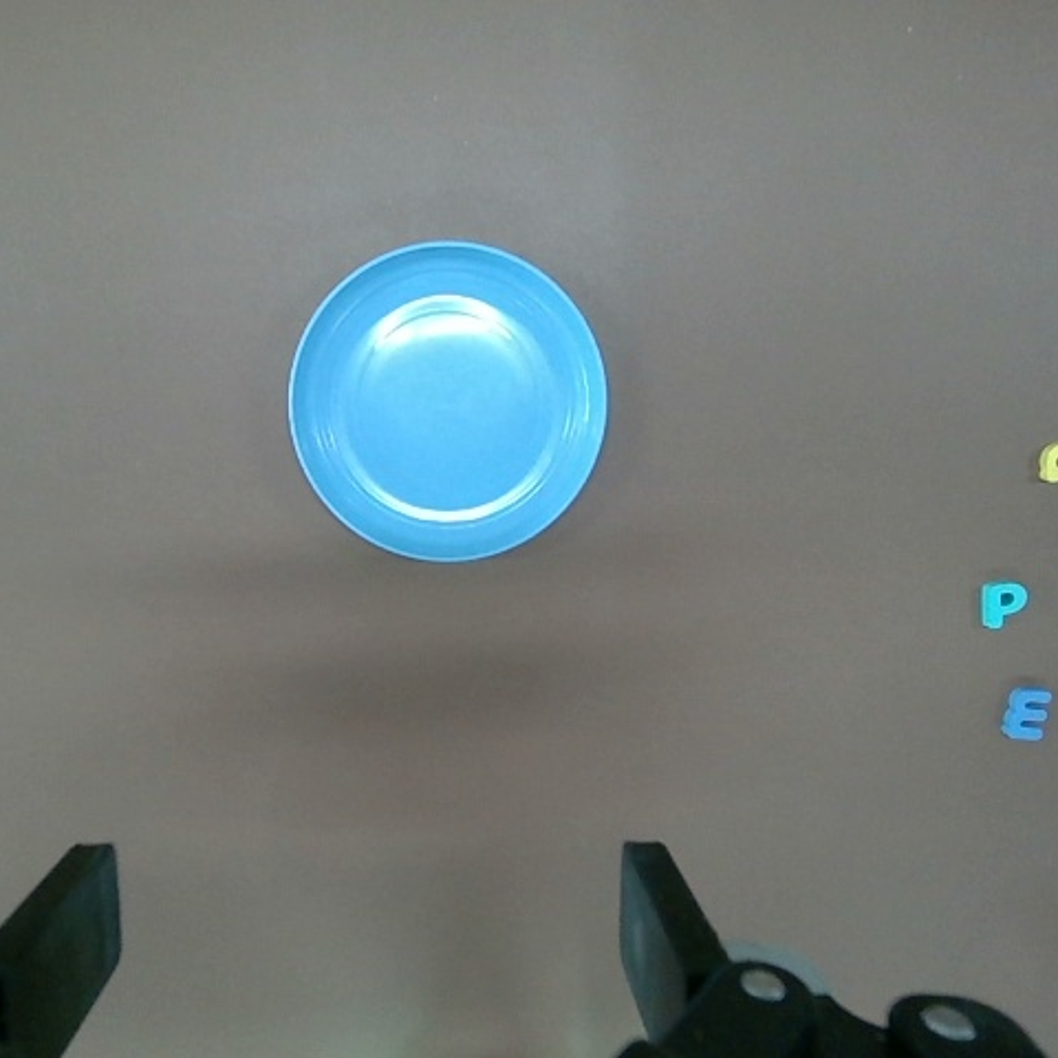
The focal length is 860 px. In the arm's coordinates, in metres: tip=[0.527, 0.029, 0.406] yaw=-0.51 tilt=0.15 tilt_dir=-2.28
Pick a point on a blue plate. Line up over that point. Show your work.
Blue plate: pixel (446, 373)
Going straight down, the gripper lands at: (427, 491)
Offset right in the image ~ 0.014 m
Offset up in the image ~ 0.075 m
Image right, in the arm's axes = (cos(yaw), sin(yaw)) = (cos(-0.51), sin(-0.51)) = (0.873, -0.488)
Image up, in the arm's axes = (-sin(yaw), cos(yaw)) = (0.488, 0.873)
Move = offset right * image right + offset up * image up = 0.014 * (0.873, -0.488) + 0.075 * (0.488, 0.873) = (0.049, 0.059) m
Goal = tip + move = (0.527, 0.029) + (0.049, 0.059) = (0.576, 0.088) m
Length of the move = sqrt(0.049**2 + 0.059**2) = 0.077 m
Lined up before moving (within 0.02 m)? 0.077 >= 0.02, so no
